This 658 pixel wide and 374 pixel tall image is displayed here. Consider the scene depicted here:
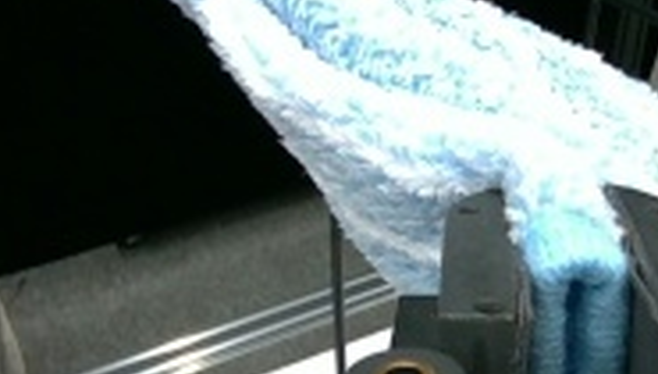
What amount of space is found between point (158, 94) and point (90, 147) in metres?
0.139

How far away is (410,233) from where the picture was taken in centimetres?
13.2

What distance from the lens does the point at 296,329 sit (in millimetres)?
1426

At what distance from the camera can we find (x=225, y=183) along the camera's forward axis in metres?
1.514

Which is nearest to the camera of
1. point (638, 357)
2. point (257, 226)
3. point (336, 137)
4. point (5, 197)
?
point (638, 357)

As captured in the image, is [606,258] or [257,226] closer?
[606,258]

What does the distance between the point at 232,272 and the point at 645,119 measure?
1.456 meters

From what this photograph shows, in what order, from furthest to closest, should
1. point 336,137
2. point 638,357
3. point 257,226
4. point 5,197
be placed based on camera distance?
point 257,226, point 5,197, point 336,137, point 638,357

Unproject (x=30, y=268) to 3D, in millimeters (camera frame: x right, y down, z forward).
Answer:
(-501, 143, 1464)

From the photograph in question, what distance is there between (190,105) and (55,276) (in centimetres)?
44.2

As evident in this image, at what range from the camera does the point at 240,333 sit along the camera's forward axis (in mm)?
1419

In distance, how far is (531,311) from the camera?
0.273 feet

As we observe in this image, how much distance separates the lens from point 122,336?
1425 millimetres

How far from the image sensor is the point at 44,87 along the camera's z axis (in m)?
1.266

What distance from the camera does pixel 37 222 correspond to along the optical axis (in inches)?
55.52

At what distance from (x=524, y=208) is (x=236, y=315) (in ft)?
4.570

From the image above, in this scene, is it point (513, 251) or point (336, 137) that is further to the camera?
point (336, 137)

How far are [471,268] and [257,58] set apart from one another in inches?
3.25

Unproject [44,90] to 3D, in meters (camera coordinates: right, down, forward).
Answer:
(-0.413, -0.143, 1.269)

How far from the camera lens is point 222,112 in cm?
141.2

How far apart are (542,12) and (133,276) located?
936 mm

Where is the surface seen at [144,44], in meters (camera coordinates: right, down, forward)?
(-0.275, -0.219, 1.282)
